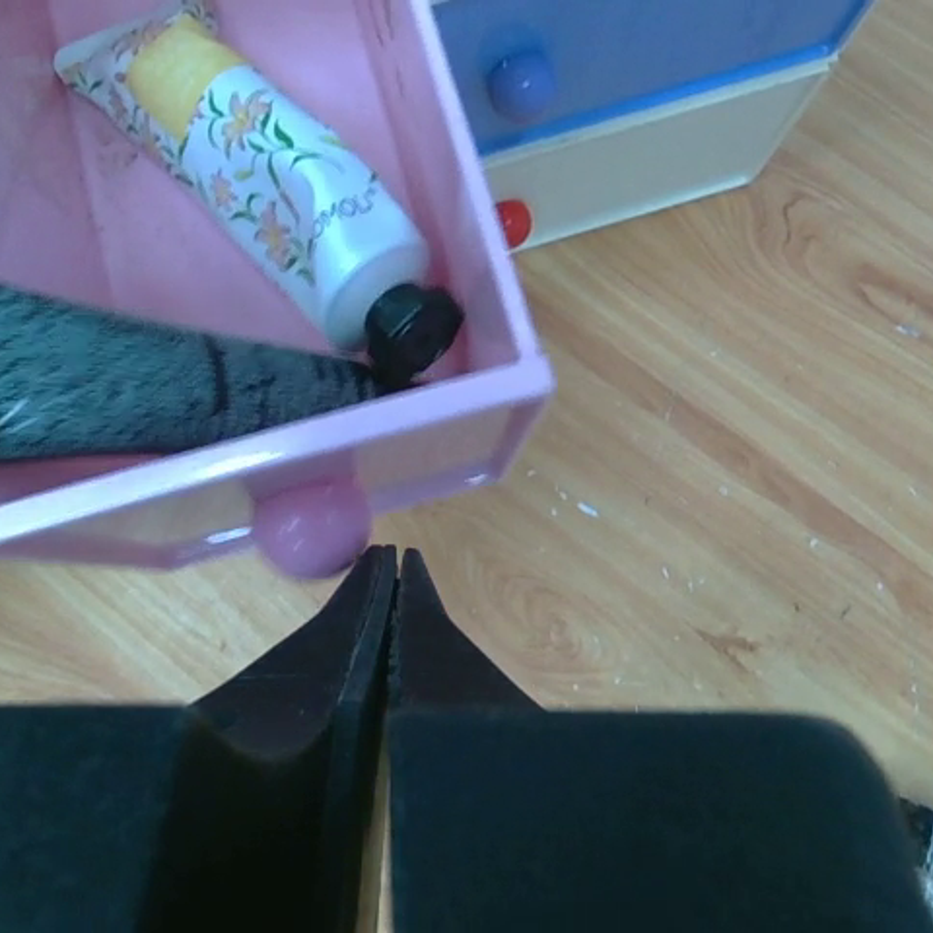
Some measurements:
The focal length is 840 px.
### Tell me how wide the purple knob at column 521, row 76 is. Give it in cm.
1.9 centimetres

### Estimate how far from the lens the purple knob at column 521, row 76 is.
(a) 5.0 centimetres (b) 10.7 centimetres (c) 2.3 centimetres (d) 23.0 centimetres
d

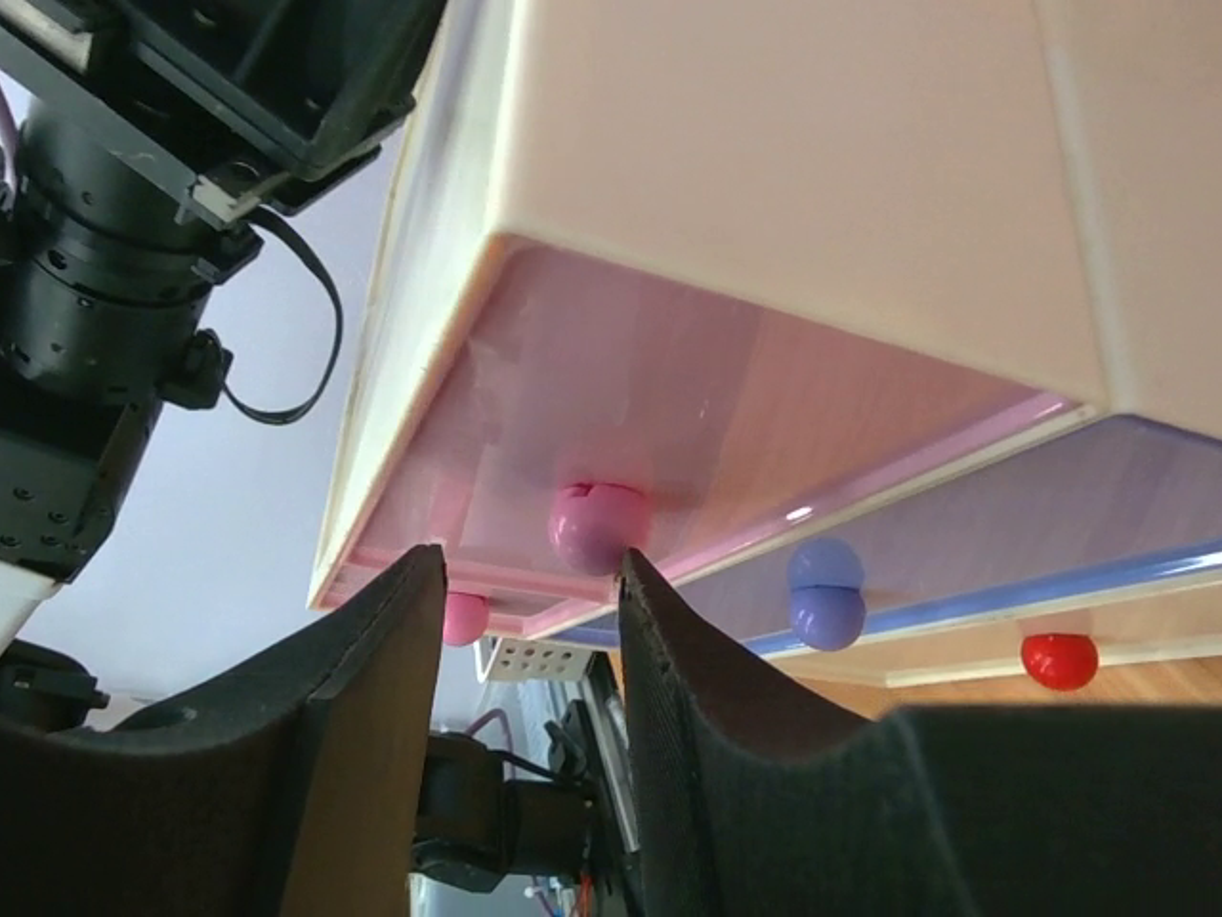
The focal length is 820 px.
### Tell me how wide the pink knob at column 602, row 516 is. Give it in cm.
1.8 centimetres

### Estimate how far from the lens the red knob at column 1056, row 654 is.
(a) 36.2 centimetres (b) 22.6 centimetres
b

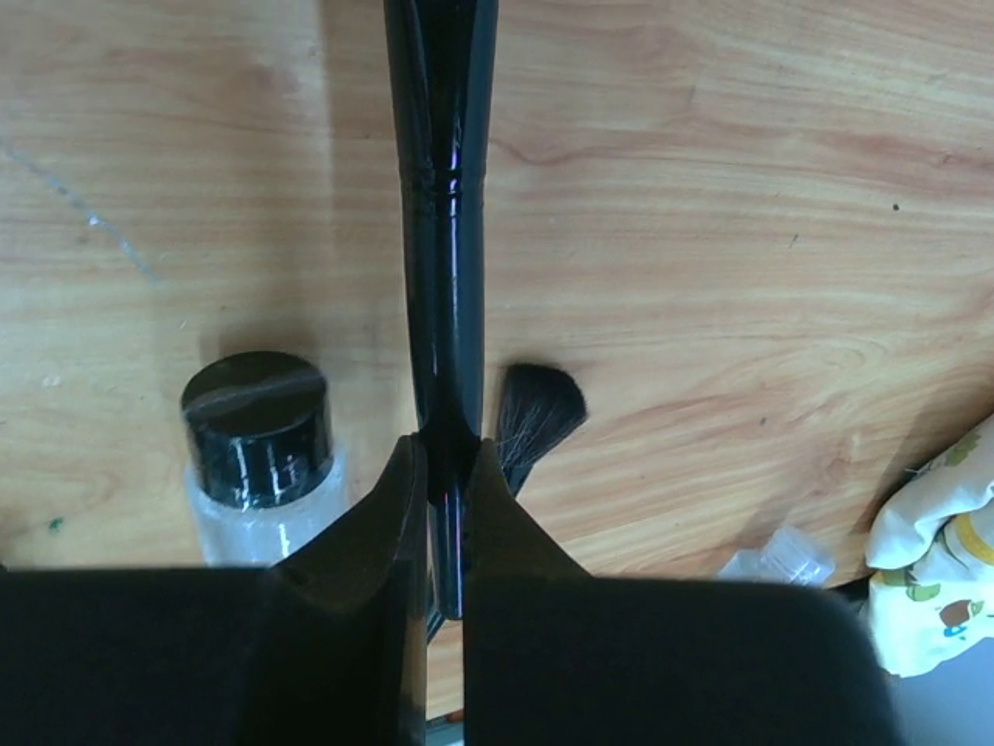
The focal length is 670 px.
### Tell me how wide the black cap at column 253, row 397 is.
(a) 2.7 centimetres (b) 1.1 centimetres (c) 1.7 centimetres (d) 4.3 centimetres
a

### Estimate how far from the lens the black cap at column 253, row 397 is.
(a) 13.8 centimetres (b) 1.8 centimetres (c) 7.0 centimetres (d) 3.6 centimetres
a

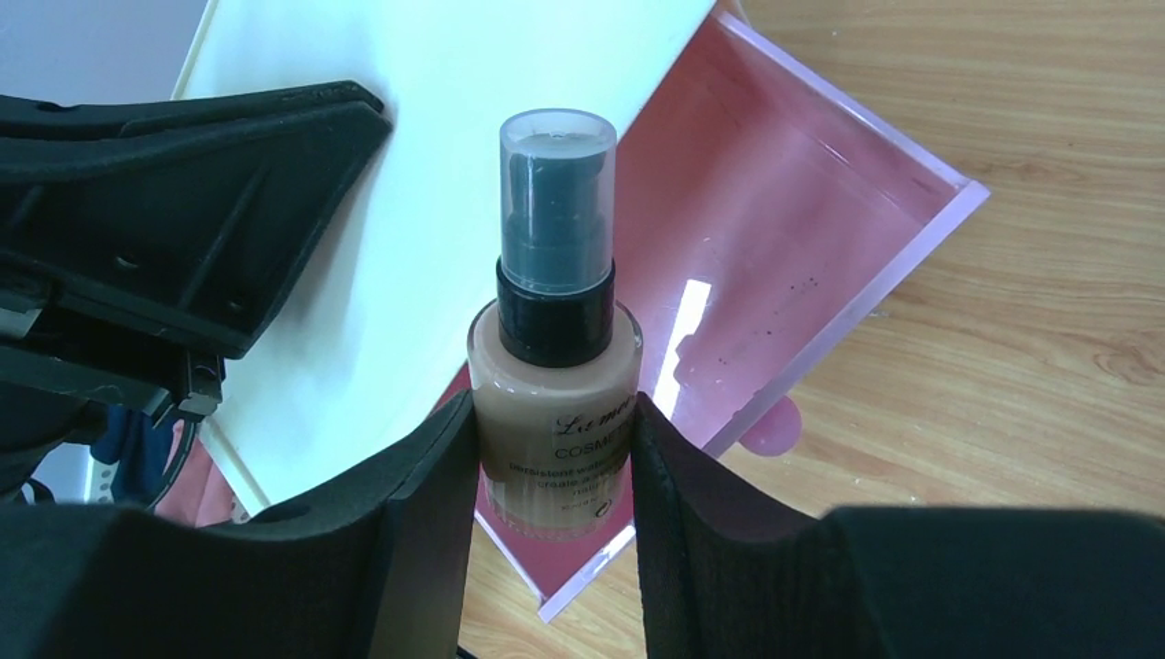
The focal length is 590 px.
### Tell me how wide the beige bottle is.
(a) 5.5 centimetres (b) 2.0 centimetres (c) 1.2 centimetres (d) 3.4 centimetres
d

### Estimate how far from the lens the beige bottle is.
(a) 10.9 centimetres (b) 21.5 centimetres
a

